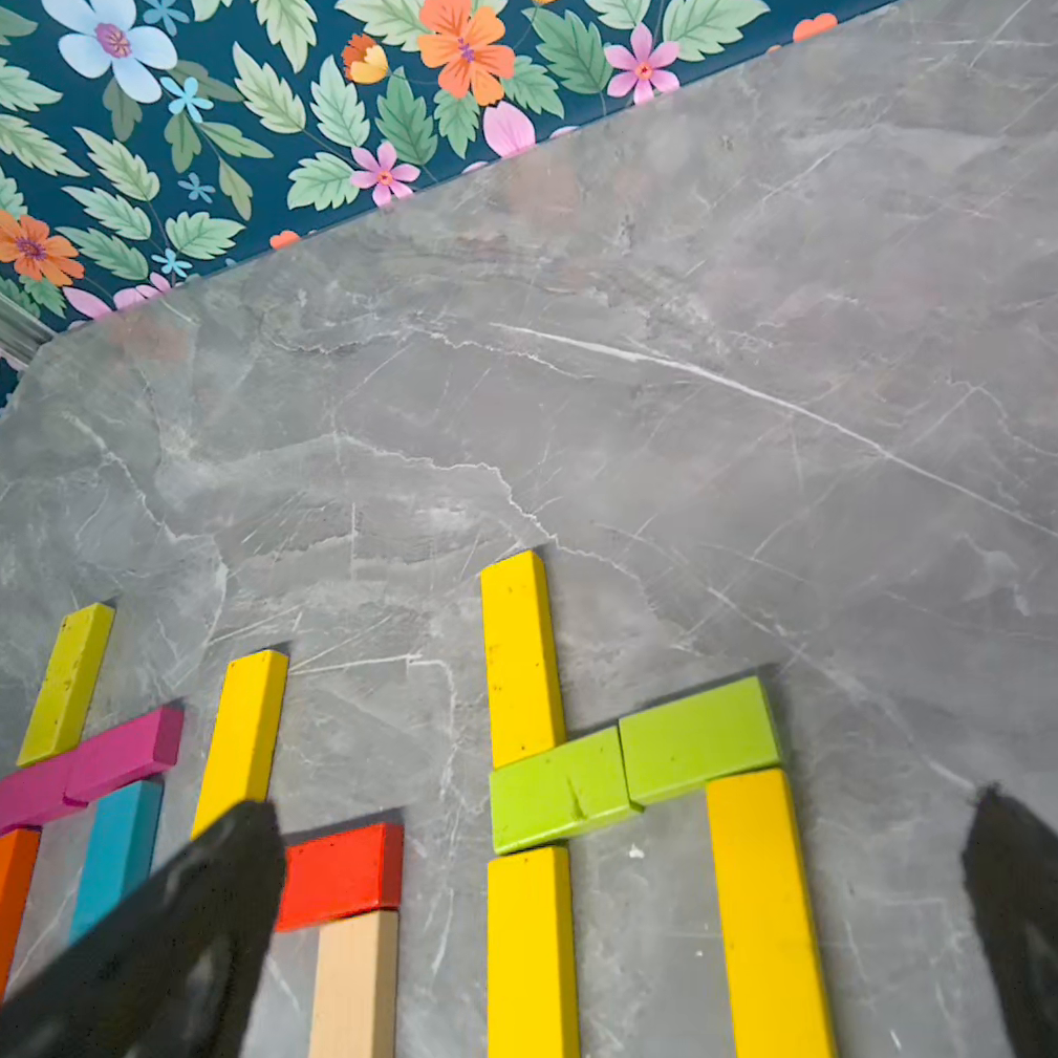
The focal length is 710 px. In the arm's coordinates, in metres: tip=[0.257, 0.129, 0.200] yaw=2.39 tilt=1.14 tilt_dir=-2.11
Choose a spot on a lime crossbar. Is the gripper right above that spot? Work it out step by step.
Lime crossbar: pixel (626, 770)
Spot straight below the gripper: (831, 936)
Gap right in the picture ≈ -0.066 m
Gap up in the picture ≈ 0.050 m
Picture right, in the arm's axes = (cos(yaw), sin(yaw)) = (cos(2.39), sin(2.39)) = (-0.731, 0.683)
Picture up, in the arm's axes = (-sin(yaw), cos(yaw)) = (-0.683, -0.731)
Move = gap right × picture right + gap up × picture up = -0.066 × (-0.731, 0.683) + 0.050 × (-0.683, -0.731) = (0.014, -0.082) m
New position = tip + move = (0.257, 0.129) + (0.014, -0.082) = (0.271, 0.047) m
Distance to move = √(0.014² + (-0.082)²) = 0.083 m
Lined up (within 0.02 m)? 0.083 ≥ 0.02, so no
